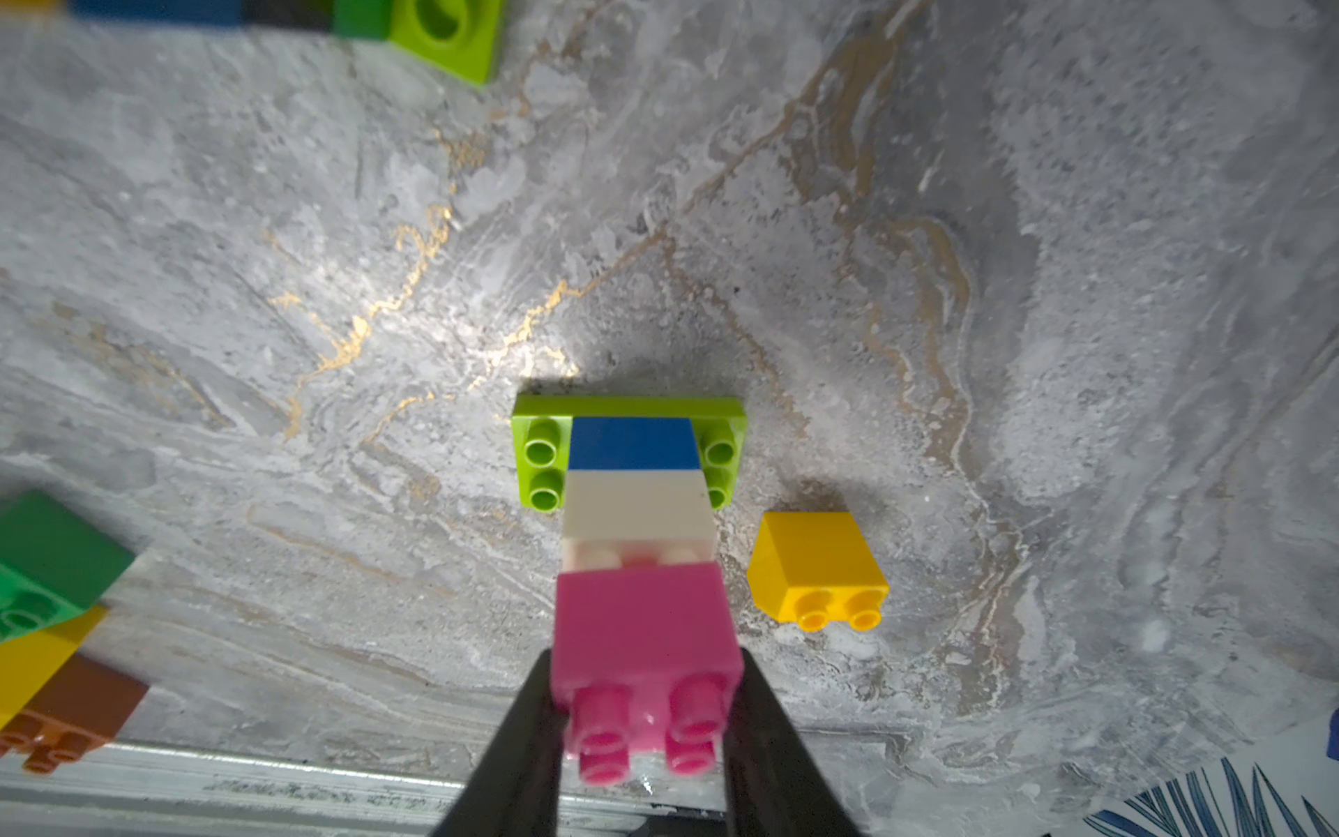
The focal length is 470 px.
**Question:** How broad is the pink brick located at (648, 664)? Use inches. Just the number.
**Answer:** 1.2

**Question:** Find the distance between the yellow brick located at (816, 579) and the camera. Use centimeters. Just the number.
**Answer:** 14.1

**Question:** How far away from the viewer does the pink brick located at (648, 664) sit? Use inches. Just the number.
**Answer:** 3.0

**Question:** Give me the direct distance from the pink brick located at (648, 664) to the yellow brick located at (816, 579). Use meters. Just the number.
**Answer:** 0.082

